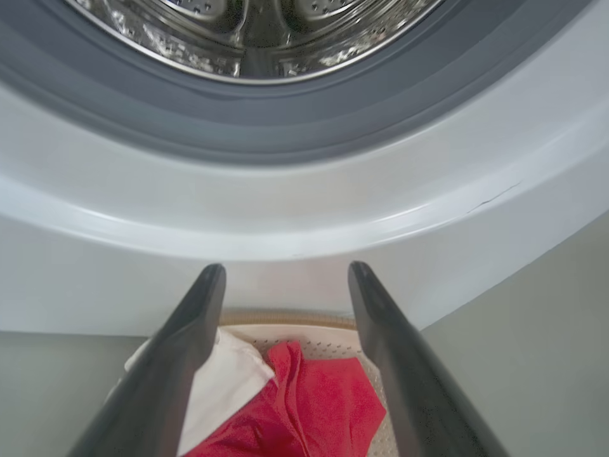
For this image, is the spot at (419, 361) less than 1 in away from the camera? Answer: No
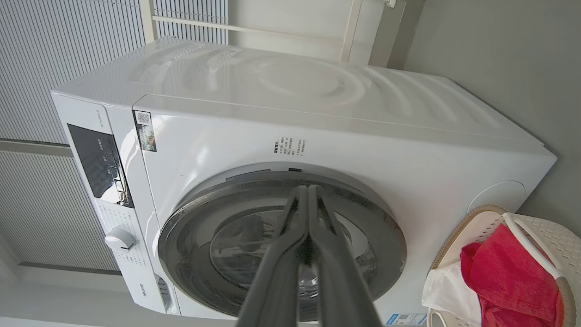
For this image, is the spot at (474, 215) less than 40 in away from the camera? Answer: Yes
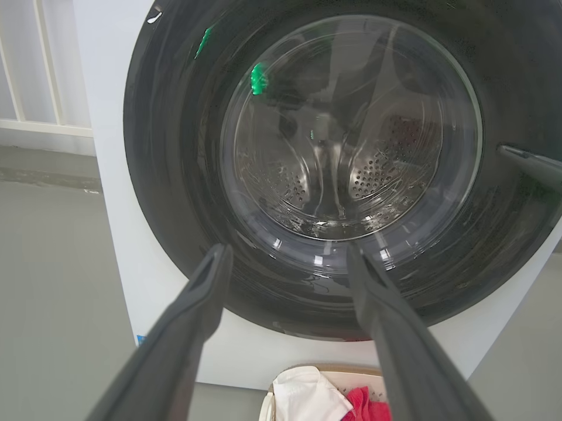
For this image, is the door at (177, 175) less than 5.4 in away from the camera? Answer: No
